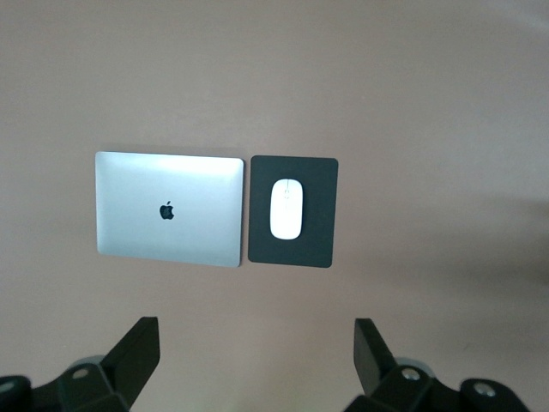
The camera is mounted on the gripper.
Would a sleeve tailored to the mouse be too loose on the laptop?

No

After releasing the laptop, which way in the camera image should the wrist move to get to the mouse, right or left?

Right

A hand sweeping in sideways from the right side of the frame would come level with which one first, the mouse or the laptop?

The mouse

